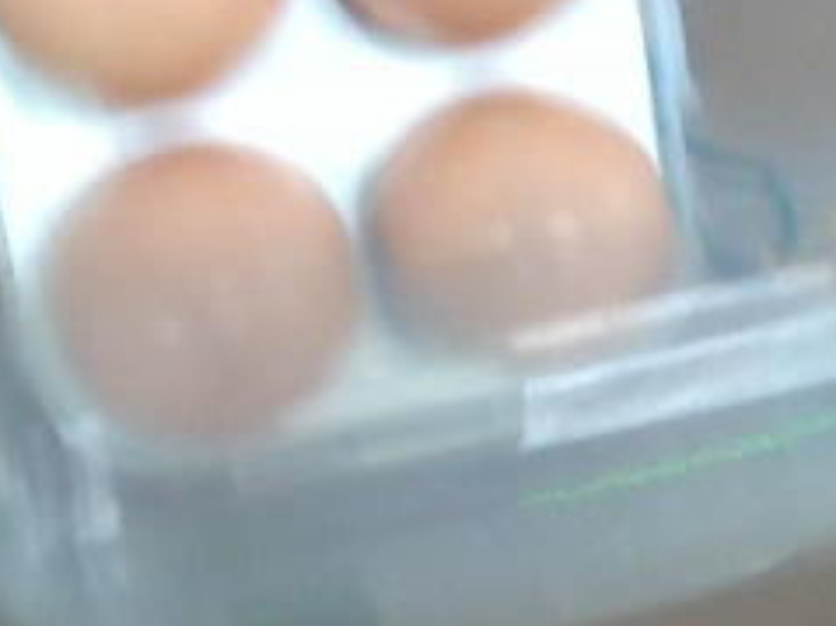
Q1. width of the orange-brown egg seen at <201, 271>?
A1. About 0.041 m

